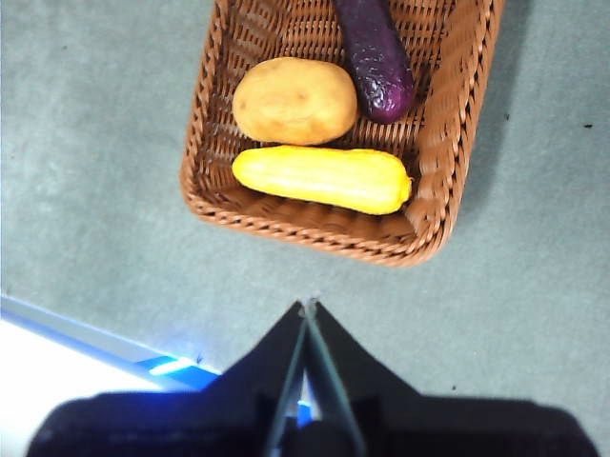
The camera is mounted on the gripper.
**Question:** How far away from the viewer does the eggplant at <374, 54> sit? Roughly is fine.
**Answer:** Approx. 0.29m

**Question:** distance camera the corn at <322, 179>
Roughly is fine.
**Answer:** Approx. 0.30m

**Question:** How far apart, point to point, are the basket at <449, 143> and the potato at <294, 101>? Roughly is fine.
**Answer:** Approx. 0.10m

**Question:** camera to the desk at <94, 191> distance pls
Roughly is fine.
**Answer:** Approx. 0.41m

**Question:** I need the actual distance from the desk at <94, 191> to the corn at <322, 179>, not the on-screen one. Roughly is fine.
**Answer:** Approx. 0.24m

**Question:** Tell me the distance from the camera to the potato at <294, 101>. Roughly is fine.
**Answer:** Approx. 0.28m

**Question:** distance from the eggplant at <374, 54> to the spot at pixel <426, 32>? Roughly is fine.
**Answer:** Approx. 0.06m

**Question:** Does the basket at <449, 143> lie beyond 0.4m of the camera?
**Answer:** No

